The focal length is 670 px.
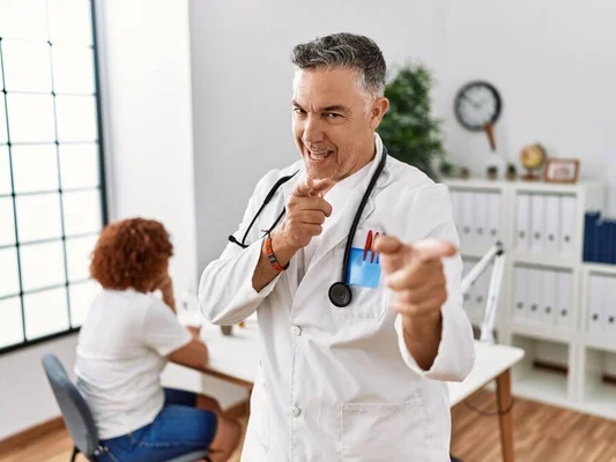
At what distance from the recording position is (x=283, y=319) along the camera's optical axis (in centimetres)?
136

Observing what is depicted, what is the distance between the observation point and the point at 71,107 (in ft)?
11.9

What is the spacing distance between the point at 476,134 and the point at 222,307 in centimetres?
368

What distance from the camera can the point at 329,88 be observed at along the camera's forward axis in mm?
1249

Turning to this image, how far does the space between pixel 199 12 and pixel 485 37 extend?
7.04ft

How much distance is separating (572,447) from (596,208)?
1444 mm

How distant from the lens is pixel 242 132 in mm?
3641

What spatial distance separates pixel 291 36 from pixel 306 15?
183mm

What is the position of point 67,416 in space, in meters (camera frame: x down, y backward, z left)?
(0.62, -2.25, 0.80)

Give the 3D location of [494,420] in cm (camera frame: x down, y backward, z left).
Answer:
(107, -373, -105)

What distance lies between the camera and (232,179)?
3.64 meters

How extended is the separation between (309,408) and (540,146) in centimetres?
342

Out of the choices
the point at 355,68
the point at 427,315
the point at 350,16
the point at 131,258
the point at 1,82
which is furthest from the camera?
the point at 350,16

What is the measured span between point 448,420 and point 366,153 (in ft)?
1.89

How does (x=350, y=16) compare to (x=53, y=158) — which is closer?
(x=53, y=158)

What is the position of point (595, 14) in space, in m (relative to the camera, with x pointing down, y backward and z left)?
(-1.32, -4.05, -1.76)

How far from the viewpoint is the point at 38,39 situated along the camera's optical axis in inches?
135

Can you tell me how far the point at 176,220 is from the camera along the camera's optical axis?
359cm

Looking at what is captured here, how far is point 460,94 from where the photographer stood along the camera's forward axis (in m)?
4.66

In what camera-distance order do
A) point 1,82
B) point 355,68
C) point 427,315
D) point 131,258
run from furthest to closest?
point 1,82 > point 131,258 > point 355,68 > point 427,315

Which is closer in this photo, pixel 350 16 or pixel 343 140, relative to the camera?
pixel 343 140

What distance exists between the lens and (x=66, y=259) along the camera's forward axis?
12.1 feet

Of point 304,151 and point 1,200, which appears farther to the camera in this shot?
point 1,200
